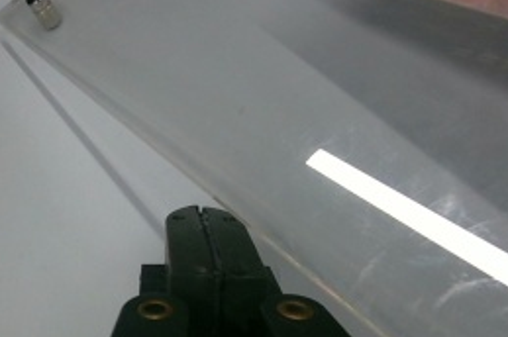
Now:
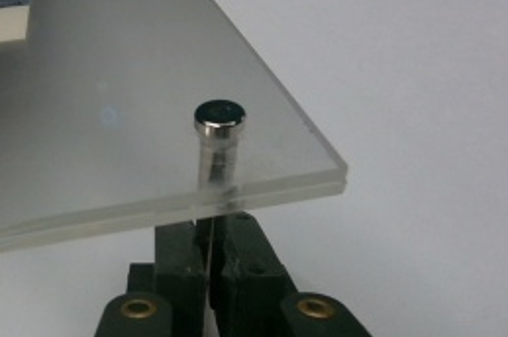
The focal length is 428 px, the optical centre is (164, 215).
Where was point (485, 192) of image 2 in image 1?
out of view
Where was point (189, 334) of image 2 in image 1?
on the gripper
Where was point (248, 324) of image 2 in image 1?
on the gripper
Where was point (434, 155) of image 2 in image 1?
out of view
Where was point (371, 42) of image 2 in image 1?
out of view
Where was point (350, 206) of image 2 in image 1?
out of view
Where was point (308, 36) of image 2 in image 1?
out of view
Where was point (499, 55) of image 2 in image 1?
out of view
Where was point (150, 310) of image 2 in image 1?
on the gripper
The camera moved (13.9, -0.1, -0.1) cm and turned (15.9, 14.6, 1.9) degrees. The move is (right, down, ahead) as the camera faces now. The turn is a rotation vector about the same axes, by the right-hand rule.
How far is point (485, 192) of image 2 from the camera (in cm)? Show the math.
Same point in image 1: out of view, so can't triangulate
Depth by eye ≈ 14.4 cm
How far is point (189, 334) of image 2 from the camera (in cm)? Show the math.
Same point in image 1: it moves with the camera, so can't triangulate
Depth by eye ≈ 7.7 cm
